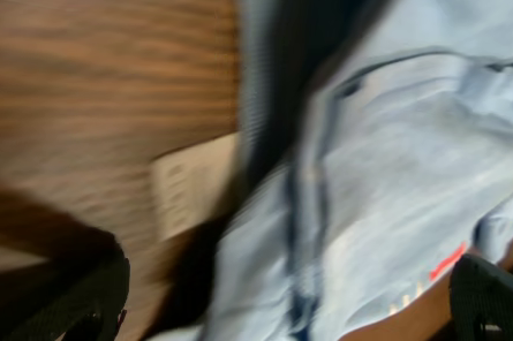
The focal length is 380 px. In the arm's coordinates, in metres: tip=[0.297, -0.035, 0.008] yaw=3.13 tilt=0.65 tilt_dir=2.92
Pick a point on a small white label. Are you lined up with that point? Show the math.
Small white label: at (194, 173)
Spot straight below the gripper: (253, 229)
Offset right in the image: about -0.010 m
Offset up in the image: about 0.018 m
Image right, in the arm's axes = (cos(yaw), sin(yaw)) = (cos(3.13), sin(3.13)) = (-1.000, 0.012)
Image up, in the arm's axes = (-sin(yaw), cos(yaw)) = (-0.012, -1.000)
Move = offset right * image right + offset up * image up = -0.010 * (-1.000, 0.012) + 0.018 * (-0.012, -1.000) = (0.010, -0.018) m
New position = tip + move = (0.297, -0.035) + (0.010, -0.018) = (0.307, -0.053) m
Length of the move = sqrt(0.010^2 + (-0.018)^2) = 0.021 m
Lined up (within 0.02 m)? 0.021 >= 0.02, so no
